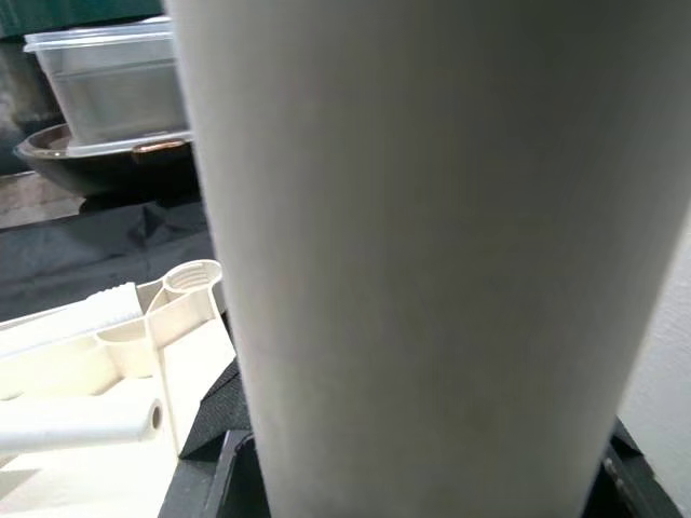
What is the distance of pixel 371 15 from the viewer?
0.04m

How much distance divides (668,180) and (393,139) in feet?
0.10

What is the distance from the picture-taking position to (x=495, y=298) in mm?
48

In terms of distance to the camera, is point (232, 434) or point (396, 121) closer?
point (396, 121)

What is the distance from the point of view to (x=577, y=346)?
0.05 meters

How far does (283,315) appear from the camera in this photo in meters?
0.06

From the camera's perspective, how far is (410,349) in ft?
0.17

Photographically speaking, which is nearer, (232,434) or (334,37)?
(334,37)

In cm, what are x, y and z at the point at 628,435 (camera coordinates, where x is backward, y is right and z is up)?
(-6.6, 4.3, -2.7)

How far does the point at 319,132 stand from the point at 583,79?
25mm

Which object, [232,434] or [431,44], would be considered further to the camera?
[232,434]

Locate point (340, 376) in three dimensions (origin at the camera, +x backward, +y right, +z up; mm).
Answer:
(-55, -1, -15)

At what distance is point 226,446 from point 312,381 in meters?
0.02

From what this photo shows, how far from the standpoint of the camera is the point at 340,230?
0.05m

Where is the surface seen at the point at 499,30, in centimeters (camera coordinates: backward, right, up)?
(-3.8, 1.3, 1.9)

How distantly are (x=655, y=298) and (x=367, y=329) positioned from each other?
37mm

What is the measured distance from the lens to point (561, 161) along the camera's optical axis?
0.139 feet

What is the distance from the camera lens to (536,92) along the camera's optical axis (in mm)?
40

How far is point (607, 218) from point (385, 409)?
34 mm

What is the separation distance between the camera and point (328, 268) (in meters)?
0.05
